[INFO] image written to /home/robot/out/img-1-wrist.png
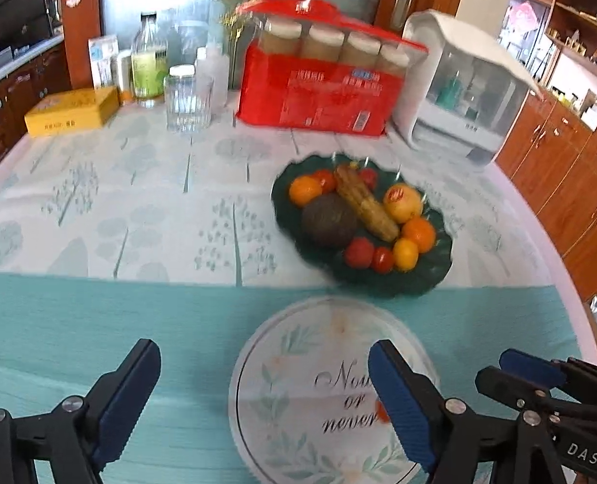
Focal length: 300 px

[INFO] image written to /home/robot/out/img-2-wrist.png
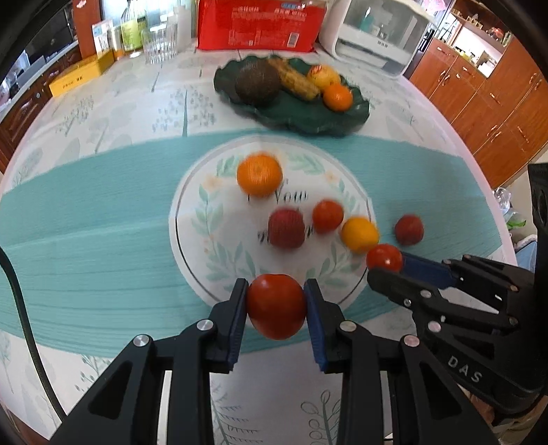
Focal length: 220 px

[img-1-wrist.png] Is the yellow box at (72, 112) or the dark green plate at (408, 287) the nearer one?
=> The dark green plate.
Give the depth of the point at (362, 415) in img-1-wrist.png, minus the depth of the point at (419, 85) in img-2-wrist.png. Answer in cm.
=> -122.8 cm.
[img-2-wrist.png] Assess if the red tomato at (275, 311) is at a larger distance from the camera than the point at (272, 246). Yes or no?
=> No.
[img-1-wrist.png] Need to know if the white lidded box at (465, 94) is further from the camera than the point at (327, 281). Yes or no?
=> Yes.
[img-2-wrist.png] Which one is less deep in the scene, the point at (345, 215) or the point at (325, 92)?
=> The point at (345, 215).
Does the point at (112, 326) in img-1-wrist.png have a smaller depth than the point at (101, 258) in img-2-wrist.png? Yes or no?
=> No.
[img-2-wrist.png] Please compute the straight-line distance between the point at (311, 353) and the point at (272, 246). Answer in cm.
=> ~9.5 cm.
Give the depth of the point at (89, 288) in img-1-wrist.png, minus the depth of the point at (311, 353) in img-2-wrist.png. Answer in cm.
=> 9.4 cm.
